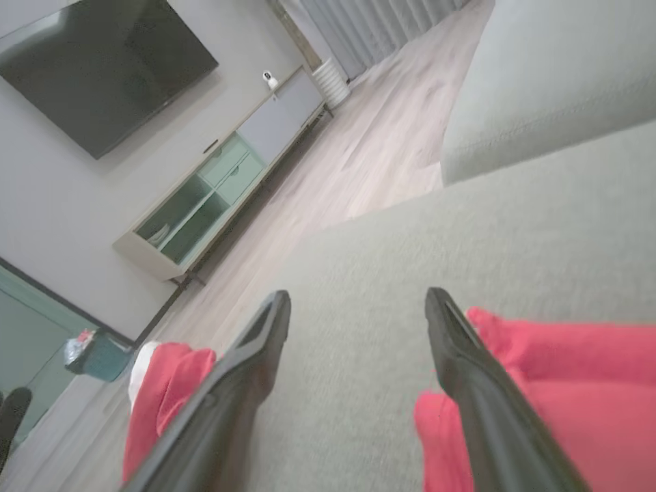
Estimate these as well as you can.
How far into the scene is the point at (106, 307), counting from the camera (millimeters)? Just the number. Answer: 2007
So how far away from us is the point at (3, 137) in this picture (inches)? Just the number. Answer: 72.2
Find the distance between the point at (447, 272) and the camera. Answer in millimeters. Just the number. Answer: 265
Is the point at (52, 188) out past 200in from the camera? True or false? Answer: False
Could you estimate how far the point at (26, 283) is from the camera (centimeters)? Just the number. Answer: 181.8
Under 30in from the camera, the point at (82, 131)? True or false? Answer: False
